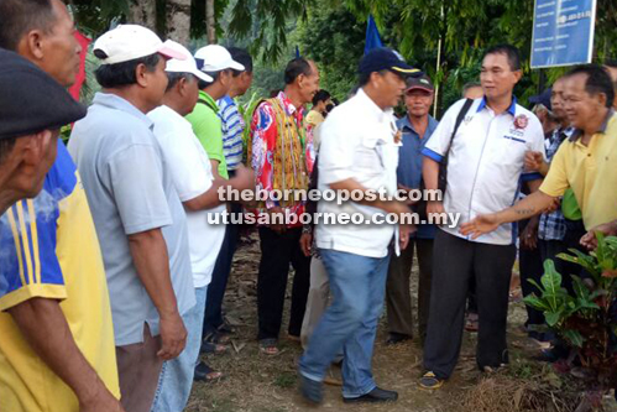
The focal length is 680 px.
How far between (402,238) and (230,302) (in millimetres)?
2520

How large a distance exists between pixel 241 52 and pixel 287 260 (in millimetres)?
1627

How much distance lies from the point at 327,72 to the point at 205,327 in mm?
18416

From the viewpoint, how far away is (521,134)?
14.2ft

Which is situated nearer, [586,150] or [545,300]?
[545,300]

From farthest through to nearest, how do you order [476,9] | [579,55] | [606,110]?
1. [476,9]
2. [579,55]
3. [606,110]

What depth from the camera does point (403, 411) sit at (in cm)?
424

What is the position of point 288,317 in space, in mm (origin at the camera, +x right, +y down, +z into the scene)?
(-176, 1000, 6162)

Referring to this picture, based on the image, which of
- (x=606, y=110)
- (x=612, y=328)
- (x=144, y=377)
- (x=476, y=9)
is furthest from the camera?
(x=476, y=9)

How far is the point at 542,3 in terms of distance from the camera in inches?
231

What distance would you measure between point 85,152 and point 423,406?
2781mm

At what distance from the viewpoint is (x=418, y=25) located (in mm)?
12010

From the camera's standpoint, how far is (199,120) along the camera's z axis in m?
4.21

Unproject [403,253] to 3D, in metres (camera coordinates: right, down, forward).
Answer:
(0.76, 0.38, 5.45)

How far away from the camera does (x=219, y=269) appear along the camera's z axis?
5.02m

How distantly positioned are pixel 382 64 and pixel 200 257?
1553mm

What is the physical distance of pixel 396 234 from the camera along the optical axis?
4.27 m

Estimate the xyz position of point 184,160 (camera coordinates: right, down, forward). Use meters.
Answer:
(-0.60, -0.22, 3.34)

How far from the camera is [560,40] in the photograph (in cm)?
544

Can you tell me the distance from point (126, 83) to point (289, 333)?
10.5 feet

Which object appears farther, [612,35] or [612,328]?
[612,35]

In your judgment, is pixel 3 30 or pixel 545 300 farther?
pixel 545 300

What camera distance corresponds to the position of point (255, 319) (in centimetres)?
592
